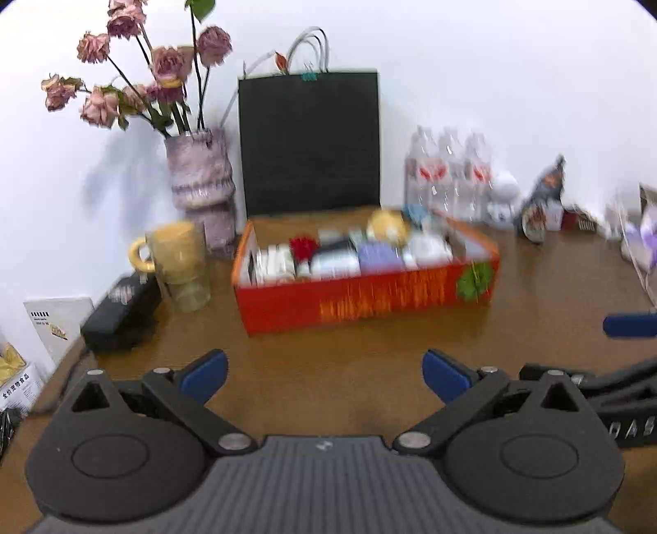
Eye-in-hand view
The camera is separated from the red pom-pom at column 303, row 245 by 444 millimeters.
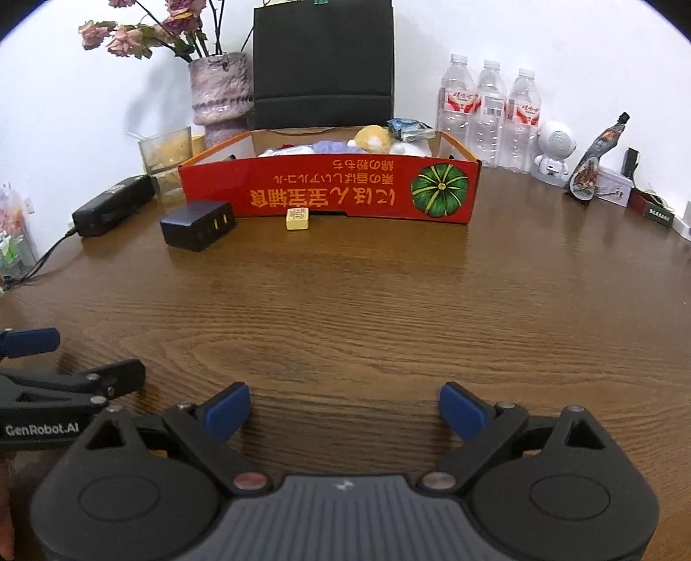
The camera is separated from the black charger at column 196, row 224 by 267 millimeters.
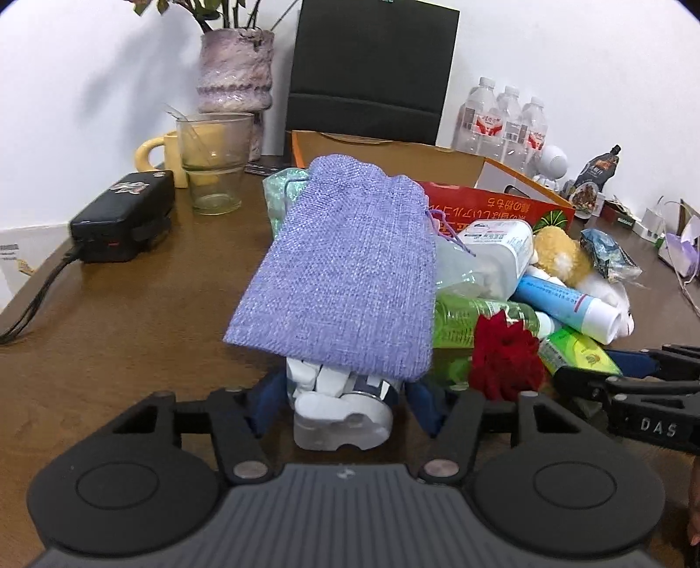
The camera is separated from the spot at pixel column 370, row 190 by 192 millimeters.
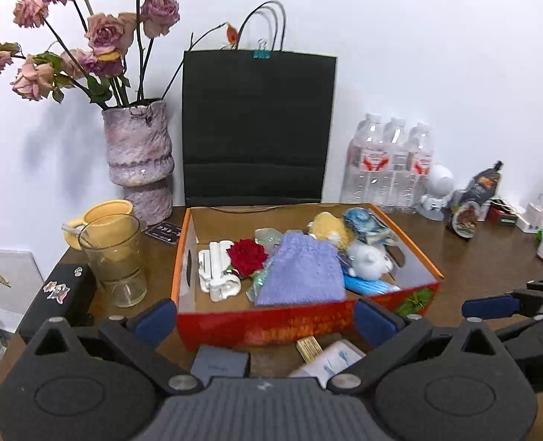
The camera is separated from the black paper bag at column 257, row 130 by 447 millimeters.
